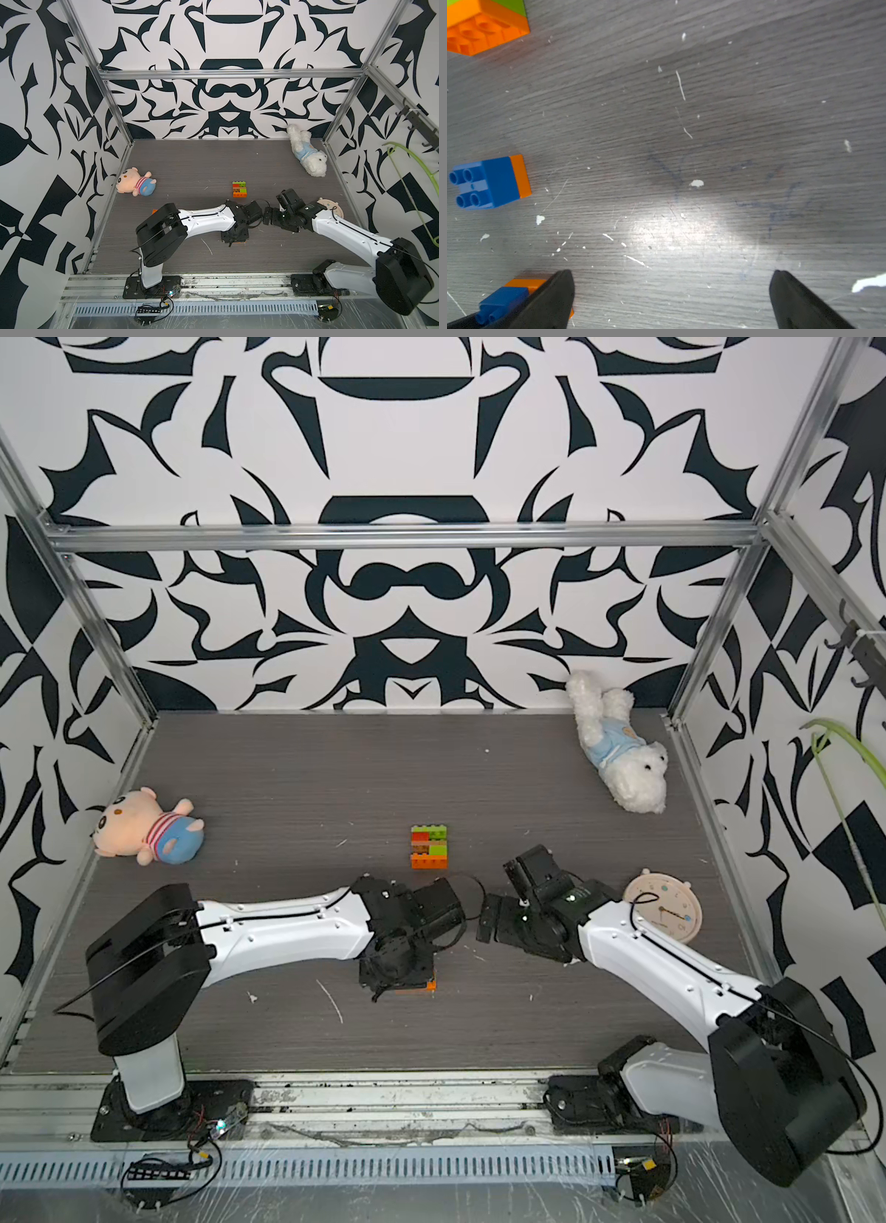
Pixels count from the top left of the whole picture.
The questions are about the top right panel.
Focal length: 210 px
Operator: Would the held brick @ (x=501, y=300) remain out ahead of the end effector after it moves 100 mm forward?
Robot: nope
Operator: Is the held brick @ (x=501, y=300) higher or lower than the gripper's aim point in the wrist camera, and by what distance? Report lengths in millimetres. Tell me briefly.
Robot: Just 80 mm down.
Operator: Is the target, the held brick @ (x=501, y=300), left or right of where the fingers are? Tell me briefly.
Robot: Should be left.
